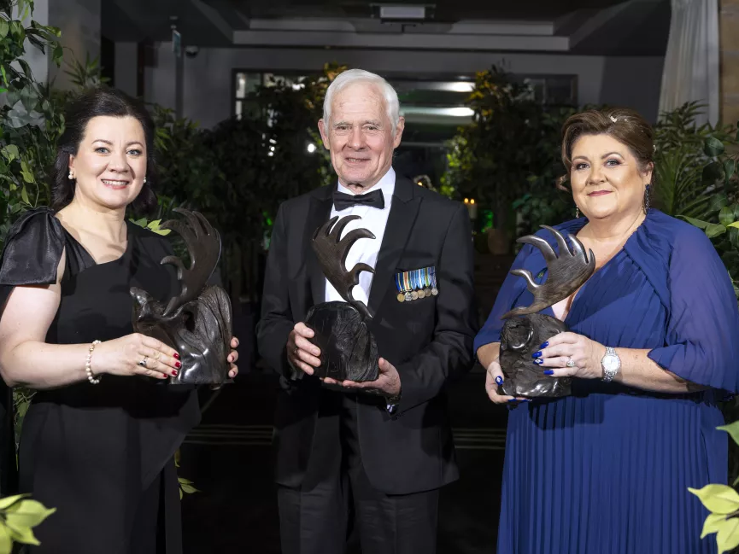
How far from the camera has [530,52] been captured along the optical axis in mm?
10557

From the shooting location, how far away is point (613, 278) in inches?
70.9

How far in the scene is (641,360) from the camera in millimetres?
1676

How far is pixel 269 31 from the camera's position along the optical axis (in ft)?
34.2

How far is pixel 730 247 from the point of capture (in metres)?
2.43

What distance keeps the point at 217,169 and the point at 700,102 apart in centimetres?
355

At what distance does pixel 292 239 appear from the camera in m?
2.05

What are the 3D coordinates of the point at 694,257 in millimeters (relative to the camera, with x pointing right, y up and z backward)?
(632, 38, -1730)

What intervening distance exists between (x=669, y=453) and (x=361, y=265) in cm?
72

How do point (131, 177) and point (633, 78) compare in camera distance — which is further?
point (633, 78)

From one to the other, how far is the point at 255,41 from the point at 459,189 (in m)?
3.49

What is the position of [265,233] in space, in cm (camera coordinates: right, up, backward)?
(-98, 41, -833)

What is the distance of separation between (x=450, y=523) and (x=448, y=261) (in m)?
2.28

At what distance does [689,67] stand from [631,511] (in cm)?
373

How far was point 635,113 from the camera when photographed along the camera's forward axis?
5.85 ft

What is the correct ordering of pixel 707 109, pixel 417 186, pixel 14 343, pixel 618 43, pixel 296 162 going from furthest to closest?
1. pixel 618 43
2. pixel 296 162
3. pixel 707 109
4. pixel 417 186
5. pixel 14 343

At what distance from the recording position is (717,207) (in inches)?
93.7

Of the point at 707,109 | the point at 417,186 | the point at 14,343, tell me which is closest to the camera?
the point at 14,343

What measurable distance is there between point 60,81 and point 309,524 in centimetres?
427

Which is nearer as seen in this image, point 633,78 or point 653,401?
point 653,401

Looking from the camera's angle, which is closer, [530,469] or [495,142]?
[530,469]

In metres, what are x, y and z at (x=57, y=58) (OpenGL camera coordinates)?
(-0.85, 0.59, -2.39)

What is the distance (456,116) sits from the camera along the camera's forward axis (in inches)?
431
